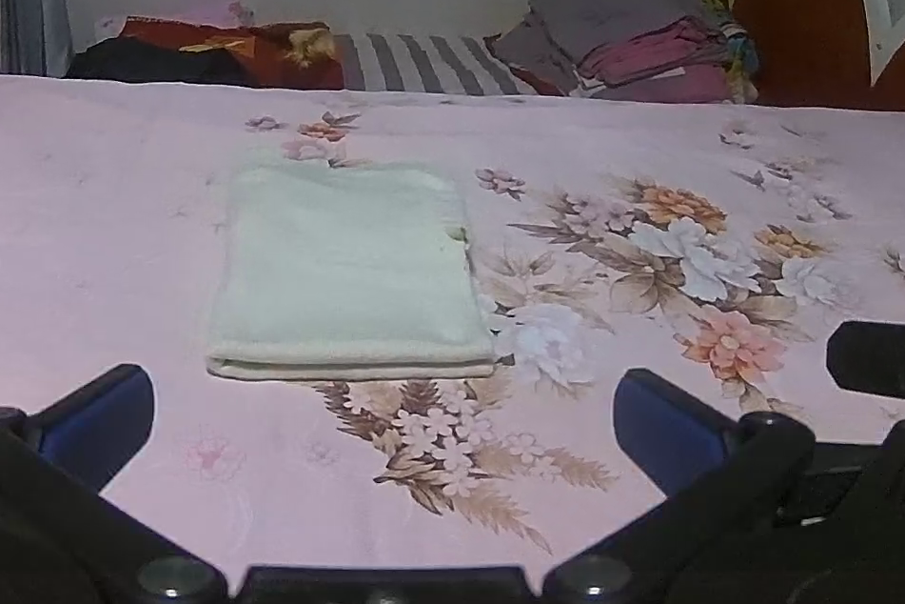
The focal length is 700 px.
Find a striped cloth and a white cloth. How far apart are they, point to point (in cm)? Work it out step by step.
Striped cloth: at (380, 63), depth ≈ 196.6 cm
White cloth: at (347, 278), depth ≈ 45.1 cm
Difference across the image ≈ 45.6 cm
Depth difference = 196.6 − 45.1 = 151.5 cm
Total distance = √(difference across the image² + depth difference²) = √(45.6² + 151.5²) = 158.2 cm
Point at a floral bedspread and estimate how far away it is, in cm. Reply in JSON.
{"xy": [9, 239], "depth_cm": 52.1}
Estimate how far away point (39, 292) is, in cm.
46.5
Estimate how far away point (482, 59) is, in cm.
205.1
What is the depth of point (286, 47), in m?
1.659
